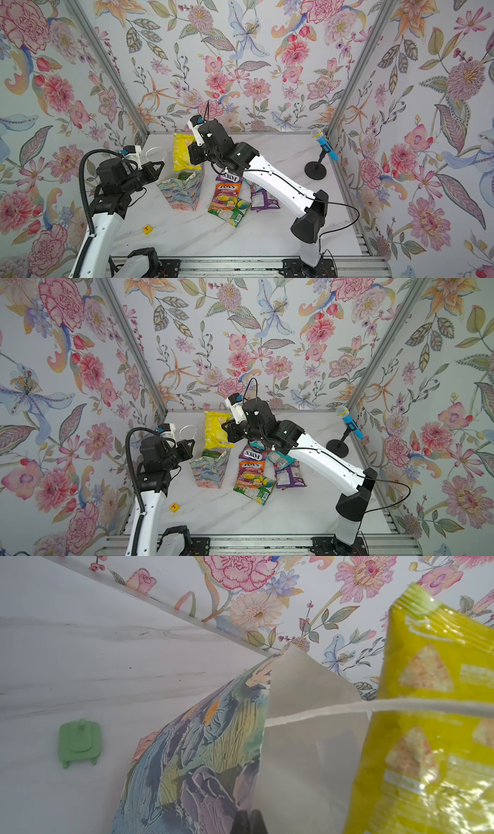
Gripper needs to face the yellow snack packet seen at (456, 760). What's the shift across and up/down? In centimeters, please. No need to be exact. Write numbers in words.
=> right eight centimetres; up three centimetres
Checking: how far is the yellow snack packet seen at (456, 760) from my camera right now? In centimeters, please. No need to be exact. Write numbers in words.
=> nine centimetres
